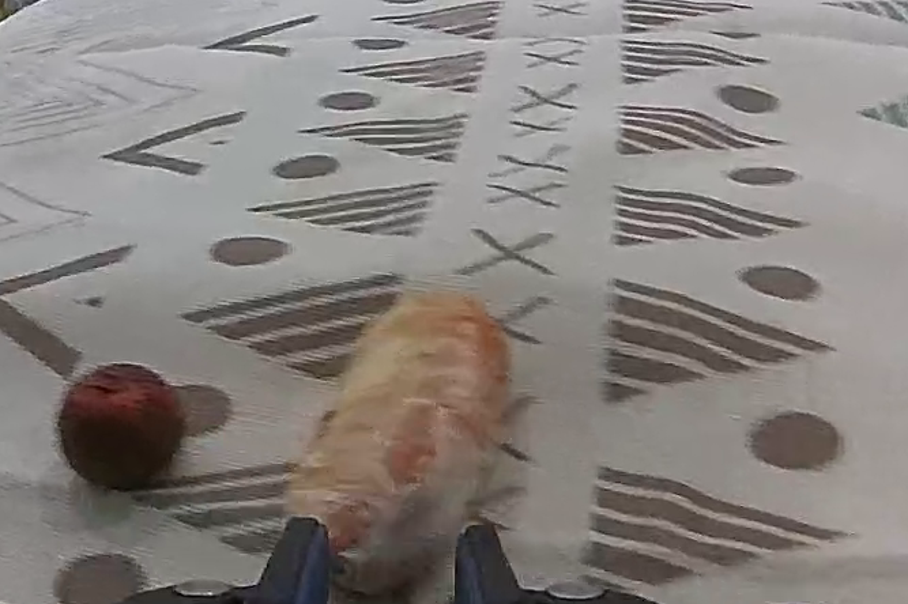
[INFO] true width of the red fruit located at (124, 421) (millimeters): 25
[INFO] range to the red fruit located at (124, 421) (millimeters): 191
